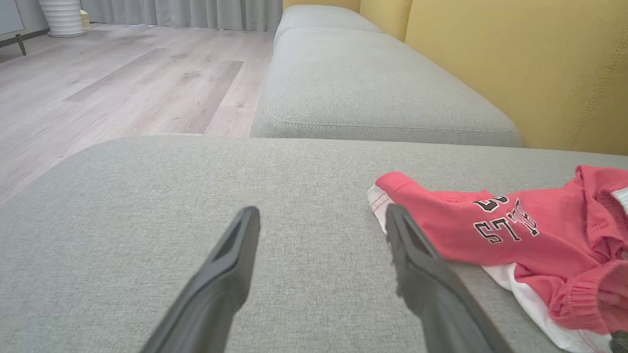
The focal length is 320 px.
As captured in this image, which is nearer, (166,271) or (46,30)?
(166,271)

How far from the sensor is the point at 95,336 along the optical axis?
192mm

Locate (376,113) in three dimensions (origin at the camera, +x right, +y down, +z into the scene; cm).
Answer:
(12.3, -12.3, 62.8)

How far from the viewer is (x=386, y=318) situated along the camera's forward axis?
21.0 centimetres

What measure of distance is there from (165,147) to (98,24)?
3.97 meters

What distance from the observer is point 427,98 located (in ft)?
2.24

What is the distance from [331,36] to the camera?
121.4cm

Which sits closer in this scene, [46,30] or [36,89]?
[36,89]

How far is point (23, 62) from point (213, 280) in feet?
9.22

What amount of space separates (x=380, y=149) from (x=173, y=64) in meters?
2.17

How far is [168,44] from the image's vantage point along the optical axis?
2.71 meters

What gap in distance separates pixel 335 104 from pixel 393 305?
1.591ft

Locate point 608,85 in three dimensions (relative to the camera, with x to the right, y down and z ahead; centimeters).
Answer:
(52.9, -16.4, 54.5)

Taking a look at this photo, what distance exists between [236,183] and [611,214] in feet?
1.08

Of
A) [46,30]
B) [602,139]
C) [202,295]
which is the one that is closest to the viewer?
[202,295]

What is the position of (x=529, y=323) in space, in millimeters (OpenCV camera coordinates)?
(148, 101, 208)

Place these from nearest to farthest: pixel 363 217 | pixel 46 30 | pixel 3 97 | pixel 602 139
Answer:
1. pixel 363 217
2. pixel 602 139
3. pixel 3 97
4. pixel 46 30

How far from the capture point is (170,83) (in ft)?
5.97

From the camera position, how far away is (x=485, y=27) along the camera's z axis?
2.889 feet

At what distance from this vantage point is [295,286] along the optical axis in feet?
0.75

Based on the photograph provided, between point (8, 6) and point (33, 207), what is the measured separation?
2668 mm

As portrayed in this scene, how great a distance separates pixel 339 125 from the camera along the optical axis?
0.61 m

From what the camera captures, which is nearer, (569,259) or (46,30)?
(569,259)
